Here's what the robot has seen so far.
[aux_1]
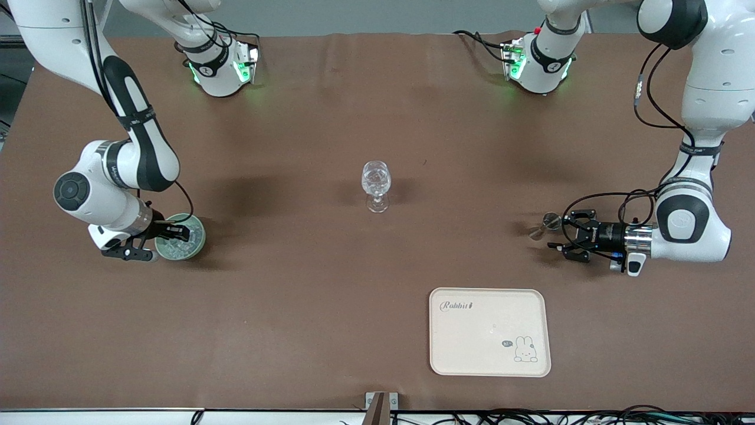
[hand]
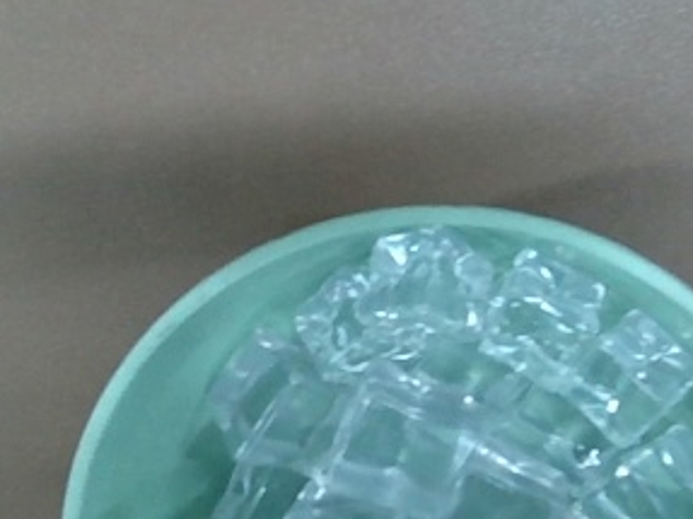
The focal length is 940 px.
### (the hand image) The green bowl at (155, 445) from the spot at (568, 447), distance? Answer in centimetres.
about 8.1 centimetres

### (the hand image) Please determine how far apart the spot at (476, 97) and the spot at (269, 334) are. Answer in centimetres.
about 6.7 centimetres

